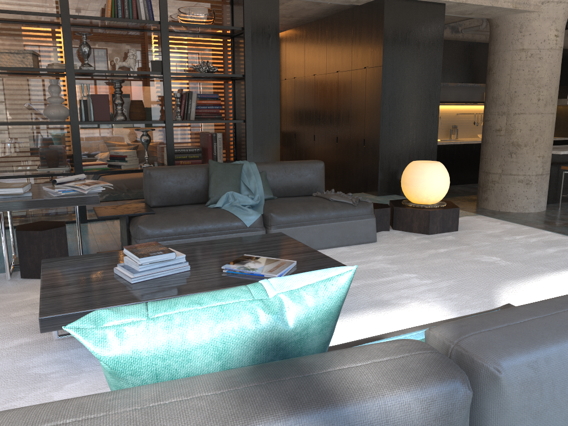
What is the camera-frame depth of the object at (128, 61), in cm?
542.8
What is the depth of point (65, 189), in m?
3.548
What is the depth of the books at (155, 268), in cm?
257.6
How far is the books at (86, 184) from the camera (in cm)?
358.6
